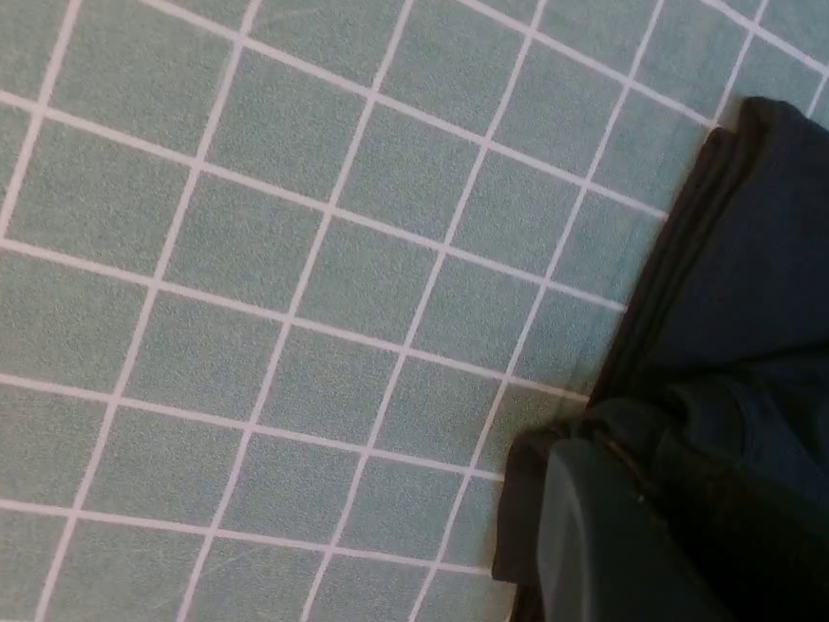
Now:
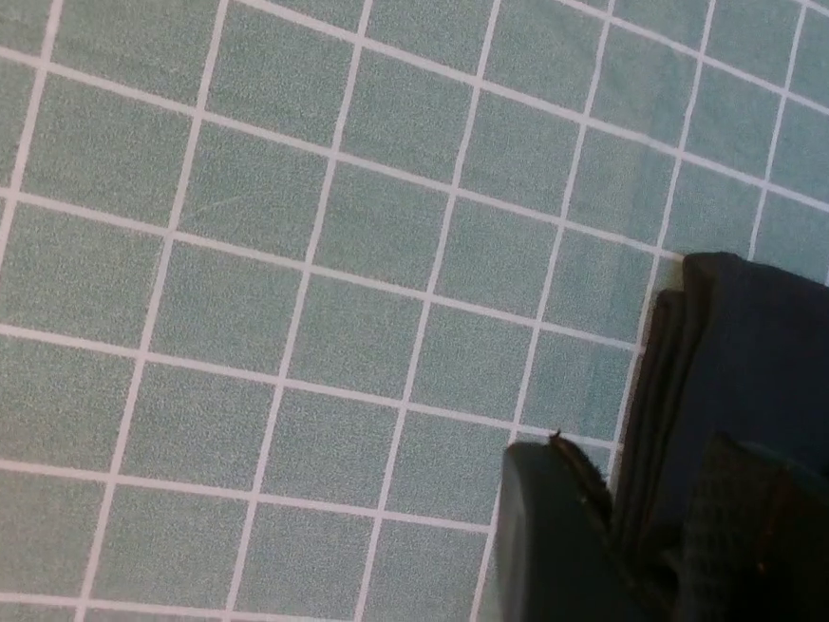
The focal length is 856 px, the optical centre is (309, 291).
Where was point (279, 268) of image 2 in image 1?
[345, 92]
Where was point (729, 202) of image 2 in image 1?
[789, 85]
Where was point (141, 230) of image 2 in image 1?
[212, 31]
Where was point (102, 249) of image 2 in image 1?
[170, 45]
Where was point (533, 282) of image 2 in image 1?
[589, 141]
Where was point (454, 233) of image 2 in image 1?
[522, 79]
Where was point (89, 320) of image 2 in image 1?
[151, 120]
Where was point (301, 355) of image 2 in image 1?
[354, 186]
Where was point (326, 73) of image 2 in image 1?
out of view
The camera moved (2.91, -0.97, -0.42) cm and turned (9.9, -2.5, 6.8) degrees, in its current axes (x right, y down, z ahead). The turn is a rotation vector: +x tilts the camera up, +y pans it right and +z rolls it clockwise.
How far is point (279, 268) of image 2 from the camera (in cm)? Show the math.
Match in image 1: (345, 92)
Lens distortion: small
With the camera's turn undone = (345, 92) rotated by (-9.9, 2.5, -6.8) degrees = (366, 238)
Shift in x = 366 - 279 = 87 px
Pixels from centre = 366 - 309 = 57 px
Depth = (focal length · move right - pixels from centre · move ahead) / shift = (856 · 2.91 - 57 · (-0.42)) / 87 = (2490.96 - (-23.94)) / 87 = 2514.9 / 87 = 28.9 cm
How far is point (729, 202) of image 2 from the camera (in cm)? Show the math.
Match in image 1: (789, 85)
Lens distortion: small
With the camera's turn undone = (789, 85) rotated by (-9.9, 2.5, -6.8) degrees = (804, 177)
Shift in x = 804 - 729 = 75 px
Pixels from centre = 804 - 309 = 495 px
Depth = (focal length · move right - pixels from centre · move ahead) / shift = (856 · 2.91 - 495 · (-0.42)) / 75 = (2490.96 - (-207.9)) / 75 = 2698.86 / 75 = 36.0 cm
